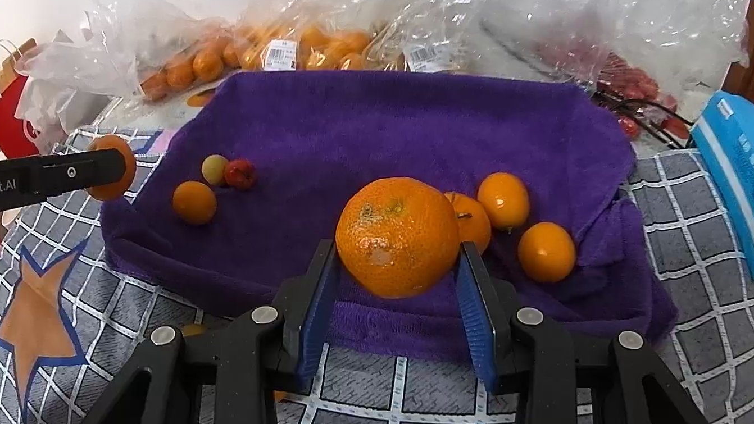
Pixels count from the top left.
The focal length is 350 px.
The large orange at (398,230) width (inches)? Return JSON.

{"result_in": 1.5}

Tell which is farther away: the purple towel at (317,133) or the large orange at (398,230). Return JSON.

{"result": "purple towel"}

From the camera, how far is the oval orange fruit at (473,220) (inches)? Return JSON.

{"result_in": 6.9}

